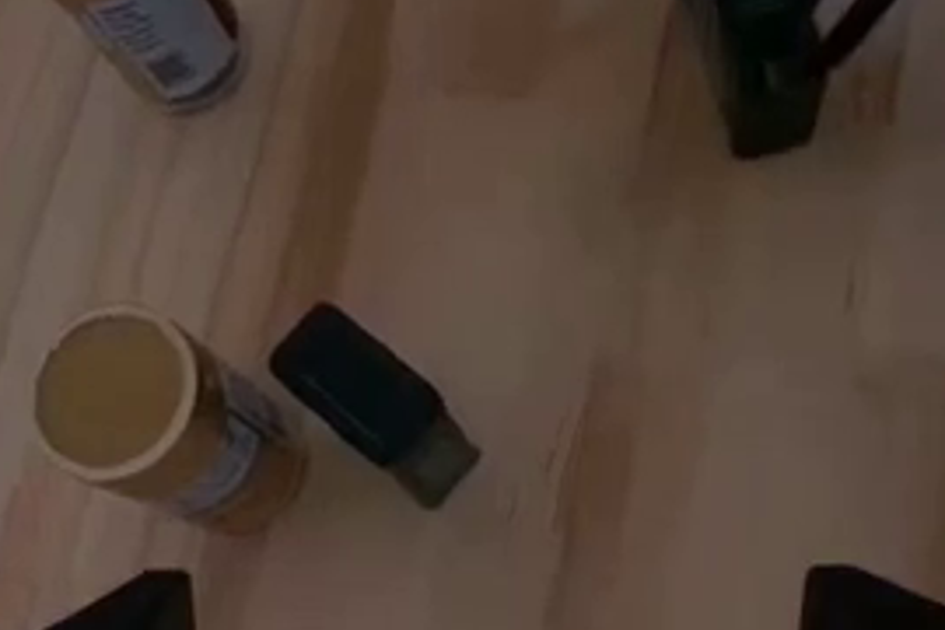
To grasp the tan-lidded jar at (159, 425), the gripper must open about 5.2 centimeters.
